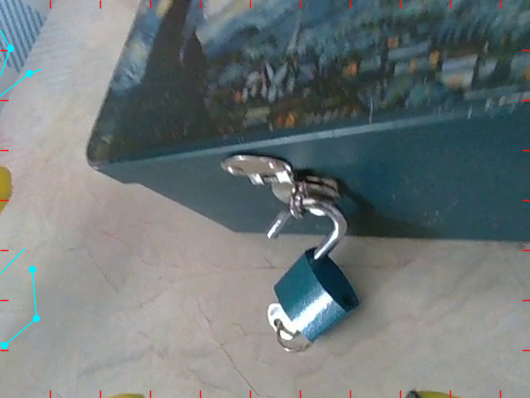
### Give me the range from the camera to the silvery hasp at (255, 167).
Roughly 13.4cm.

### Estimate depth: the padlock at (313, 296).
About 16.1cm.

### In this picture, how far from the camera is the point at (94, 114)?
I'd estimate 40.6cm.

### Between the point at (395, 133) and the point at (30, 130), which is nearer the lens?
Looks like the point at (395, 133).

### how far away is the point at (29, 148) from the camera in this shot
48.5cm.

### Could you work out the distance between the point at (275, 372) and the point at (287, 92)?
Roughly 10.9cm.

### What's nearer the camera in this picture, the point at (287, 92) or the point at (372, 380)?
The point at (287, 92) is in front.

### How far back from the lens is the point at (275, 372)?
Maybe 18.2cm.

